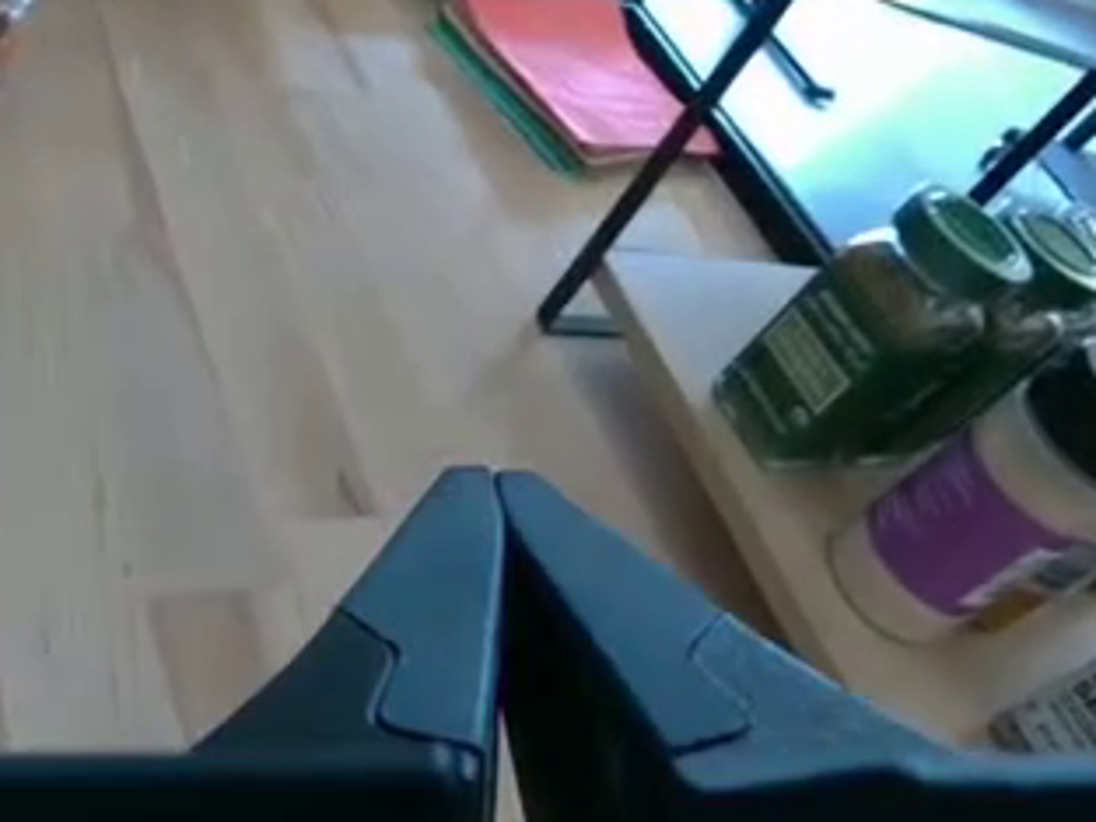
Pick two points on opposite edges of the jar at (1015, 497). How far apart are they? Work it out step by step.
Actual size ~ 4.4 cm
Edge pixels: (966, 432), (1059, 554)
Size in the image = sqrt((1059 - 966)**2 + (554 - 432)**2) = 153 px
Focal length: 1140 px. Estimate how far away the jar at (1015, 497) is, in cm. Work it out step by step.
Depth = focal length * actual size / size in the image = 1140 * 4.4 / 153 = 32.8 cm
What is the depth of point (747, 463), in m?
0.411
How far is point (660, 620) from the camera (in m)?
0.073
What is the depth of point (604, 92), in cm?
63.1
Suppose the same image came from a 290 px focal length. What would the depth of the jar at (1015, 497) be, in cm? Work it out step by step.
Depth = focal length * actual size / size in the image = 290 * 4.4 / 153 = 8.3 cm
